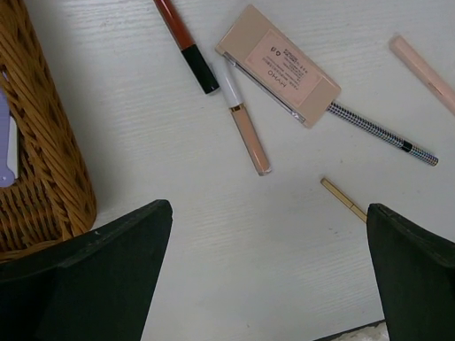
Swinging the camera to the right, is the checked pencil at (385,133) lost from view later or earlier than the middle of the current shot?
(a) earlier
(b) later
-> b
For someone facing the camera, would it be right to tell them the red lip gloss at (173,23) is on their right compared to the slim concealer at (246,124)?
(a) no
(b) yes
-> b
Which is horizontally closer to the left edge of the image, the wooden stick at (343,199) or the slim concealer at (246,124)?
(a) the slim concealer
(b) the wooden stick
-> a
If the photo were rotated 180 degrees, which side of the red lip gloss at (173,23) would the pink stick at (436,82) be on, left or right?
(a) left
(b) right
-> a
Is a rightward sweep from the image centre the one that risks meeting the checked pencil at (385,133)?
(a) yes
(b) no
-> a
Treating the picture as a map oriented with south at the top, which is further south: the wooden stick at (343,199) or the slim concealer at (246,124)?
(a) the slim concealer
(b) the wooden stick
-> a
